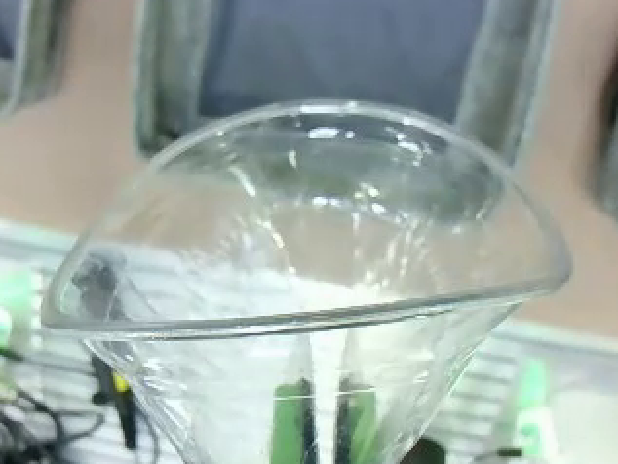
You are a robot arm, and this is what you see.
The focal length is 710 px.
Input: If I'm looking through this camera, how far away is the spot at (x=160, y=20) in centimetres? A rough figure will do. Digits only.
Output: 51
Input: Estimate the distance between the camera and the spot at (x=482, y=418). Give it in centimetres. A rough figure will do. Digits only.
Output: 85
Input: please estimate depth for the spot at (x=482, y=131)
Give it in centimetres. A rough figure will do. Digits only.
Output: 55
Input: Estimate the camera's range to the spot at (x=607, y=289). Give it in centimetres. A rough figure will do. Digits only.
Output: 62
